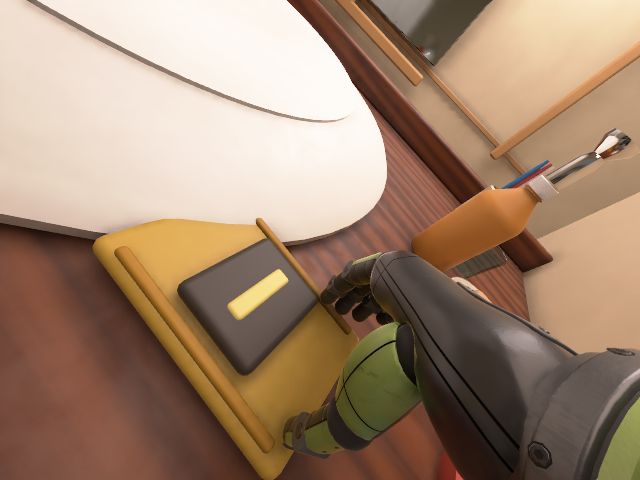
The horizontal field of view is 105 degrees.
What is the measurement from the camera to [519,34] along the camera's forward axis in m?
1.366

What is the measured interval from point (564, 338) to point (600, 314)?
0.247 feet

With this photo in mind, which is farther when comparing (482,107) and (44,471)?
(482,107)

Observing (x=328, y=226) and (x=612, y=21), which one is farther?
(x=612, y=21)

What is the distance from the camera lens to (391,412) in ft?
0.289

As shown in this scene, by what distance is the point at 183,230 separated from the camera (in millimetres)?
180

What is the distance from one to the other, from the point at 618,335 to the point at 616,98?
1.630m

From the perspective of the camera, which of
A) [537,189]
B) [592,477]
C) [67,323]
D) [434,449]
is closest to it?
[592,477]

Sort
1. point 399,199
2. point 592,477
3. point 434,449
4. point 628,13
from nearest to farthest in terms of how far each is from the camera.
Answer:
1. point 592,477
2. point 434,449
3. point 399,199
4. point 628,13

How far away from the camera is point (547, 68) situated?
1358mm

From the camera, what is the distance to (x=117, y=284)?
5.80 inches

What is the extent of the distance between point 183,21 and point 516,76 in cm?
190.0

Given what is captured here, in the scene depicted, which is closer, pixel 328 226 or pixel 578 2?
pixel 328 226

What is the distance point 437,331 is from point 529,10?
2078 millimetres

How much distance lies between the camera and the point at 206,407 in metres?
0.154

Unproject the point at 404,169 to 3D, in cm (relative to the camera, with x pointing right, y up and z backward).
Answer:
(21.5, 17.9, -62.0)

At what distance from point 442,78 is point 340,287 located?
1979 mm

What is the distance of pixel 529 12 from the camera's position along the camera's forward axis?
4.320ft

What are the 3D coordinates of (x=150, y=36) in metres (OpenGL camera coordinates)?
(-0.146, 0.175, -0.210)

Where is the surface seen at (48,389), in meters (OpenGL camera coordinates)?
(-0.137, -0.076, -0.124)

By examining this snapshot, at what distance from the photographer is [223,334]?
0.484ft

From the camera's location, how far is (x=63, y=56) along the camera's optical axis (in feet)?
0.545

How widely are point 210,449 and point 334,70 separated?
0.578m
